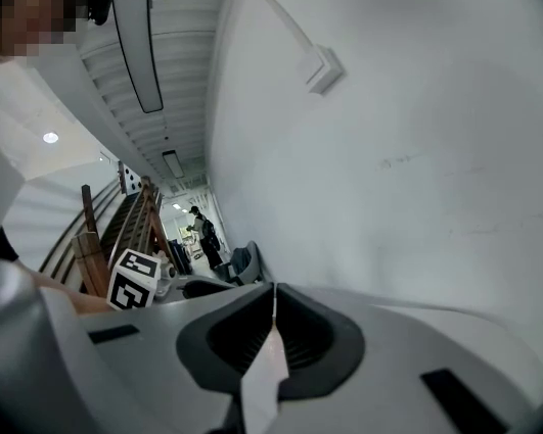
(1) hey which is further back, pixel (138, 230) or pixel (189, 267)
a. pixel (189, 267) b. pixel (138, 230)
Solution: a
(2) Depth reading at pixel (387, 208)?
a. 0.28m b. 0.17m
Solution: a
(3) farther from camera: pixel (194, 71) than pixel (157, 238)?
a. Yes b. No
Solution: b
